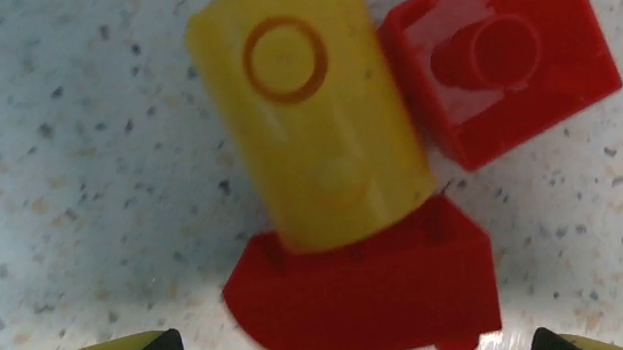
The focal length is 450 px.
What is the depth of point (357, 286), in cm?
7.8
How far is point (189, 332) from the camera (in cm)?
11.1
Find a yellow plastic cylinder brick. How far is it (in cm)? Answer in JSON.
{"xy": [285, 47], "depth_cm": 6.8}
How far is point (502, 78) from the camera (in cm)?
7.8
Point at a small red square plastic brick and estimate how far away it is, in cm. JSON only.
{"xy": [497, 50], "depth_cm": 7.7}
